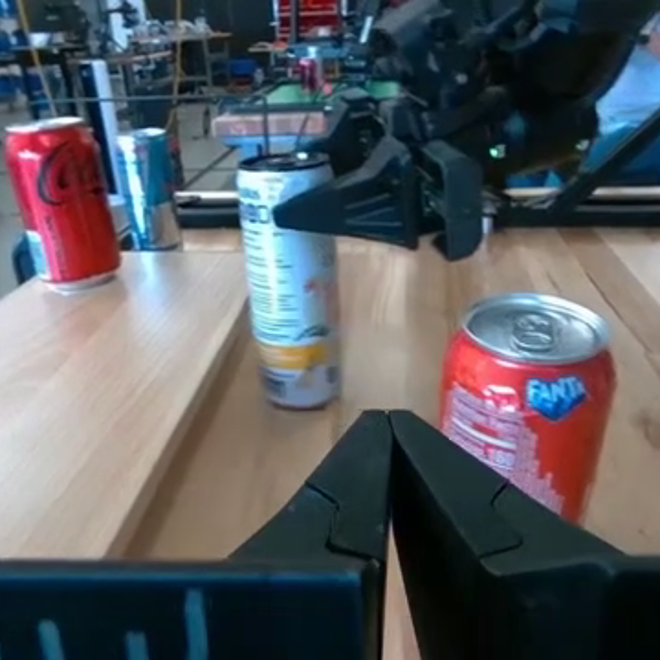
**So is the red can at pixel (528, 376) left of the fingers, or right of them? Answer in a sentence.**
Horizontally, the red can at pixel (528, 376) is offset from the gripper to the right.

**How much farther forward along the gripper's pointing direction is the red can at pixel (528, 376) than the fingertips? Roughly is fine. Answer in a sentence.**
For the fingertips to be even with the red can at pixel (528, 376), the arm must advance 9 cm.

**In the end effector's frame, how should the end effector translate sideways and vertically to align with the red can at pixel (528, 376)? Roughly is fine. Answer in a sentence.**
In the gripper frame, pointing the fingers straight at the red can at pixel (528, 376) calls for a shift of 6 cm right and 3 cm down.

